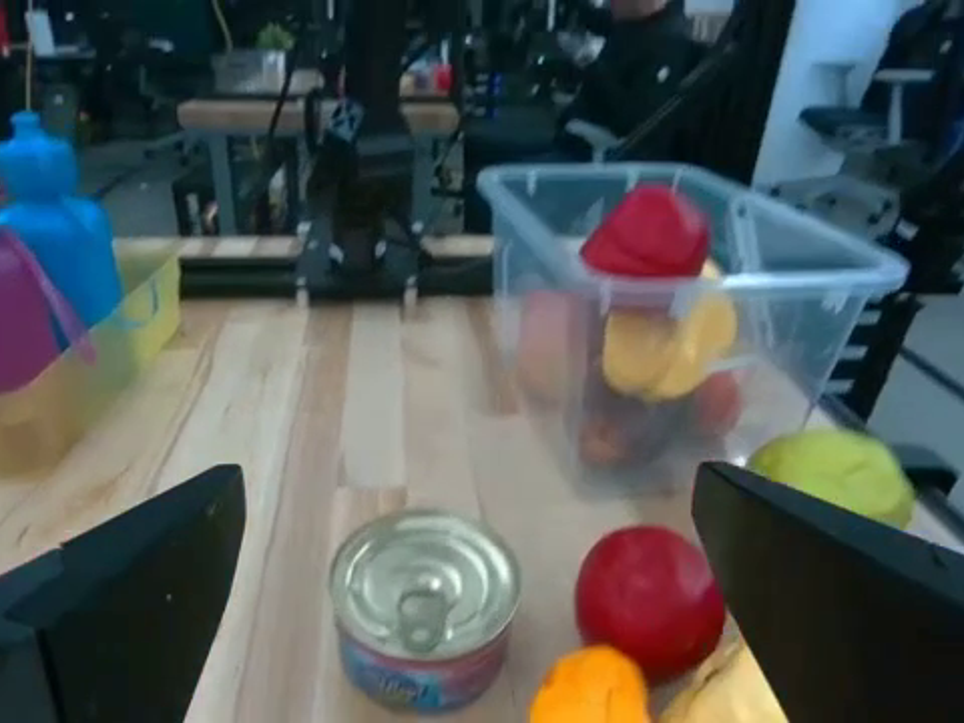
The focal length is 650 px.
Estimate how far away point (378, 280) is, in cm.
64.4
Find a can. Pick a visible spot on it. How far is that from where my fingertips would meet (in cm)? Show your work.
Where the fingertips would meet: pixel (482, 481), depth ~ 11.0 cm
Can: pixel (424, 573), depth ~ 29.3 cm
Forward = object depth - fingertip depth = 29.3 - 11.0 = 18.3 cm
Right of the fingertips ~ -0.9 cm
Down from the fingertips ~ 7.4 cm
Distance = sqrt(forward**2 + right**2 + down**2) = sqrt(18.3**2 + (-0.9)**2 + 7.4**2) = 19.8 cm
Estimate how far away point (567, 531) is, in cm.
37.6
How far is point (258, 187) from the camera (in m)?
2.328
